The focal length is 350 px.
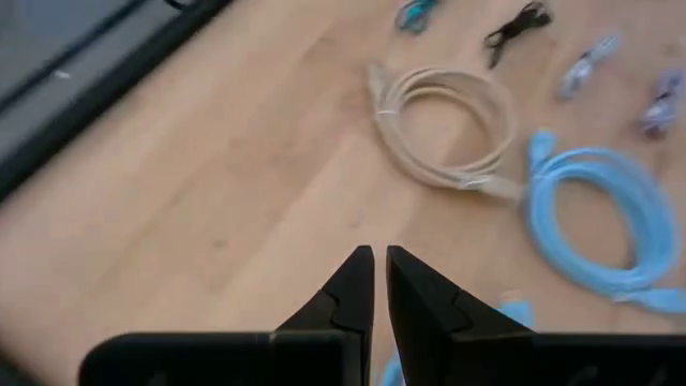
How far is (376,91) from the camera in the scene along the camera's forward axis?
13.99 inches

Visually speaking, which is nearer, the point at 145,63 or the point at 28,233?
the point at 28,233

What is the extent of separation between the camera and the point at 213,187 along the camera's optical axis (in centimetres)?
30.5

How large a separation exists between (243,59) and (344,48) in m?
0.107

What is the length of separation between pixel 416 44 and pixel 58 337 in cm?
41.9

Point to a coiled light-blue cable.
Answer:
[600,224]

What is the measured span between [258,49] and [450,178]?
0.781 ft

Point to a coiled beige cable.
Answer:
[442, 127]

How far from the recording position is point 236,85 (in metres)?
0.346

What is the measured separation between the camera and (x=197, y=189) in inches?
11.97

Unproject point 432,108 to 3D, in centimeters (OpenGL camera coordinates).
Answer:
(8.8, 9.0, -35.3)

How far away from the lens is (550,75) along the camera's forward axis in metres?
0.380

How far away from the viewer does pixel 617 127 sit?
361 mm

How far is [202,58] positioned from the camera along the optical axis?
0.355 m

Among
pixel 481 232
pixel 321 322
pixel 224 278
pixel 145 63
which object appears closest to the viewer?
pixel 321 322

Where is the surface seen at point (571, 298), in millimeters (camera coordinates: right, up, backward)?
(191, -86, -291)

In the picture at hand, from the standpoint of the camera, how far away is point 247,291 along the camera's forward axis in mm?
276

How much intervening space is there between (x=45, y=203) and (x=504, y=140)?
0.419 metres

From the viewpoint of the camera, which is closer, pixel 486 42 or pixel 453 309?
pixel 453 309
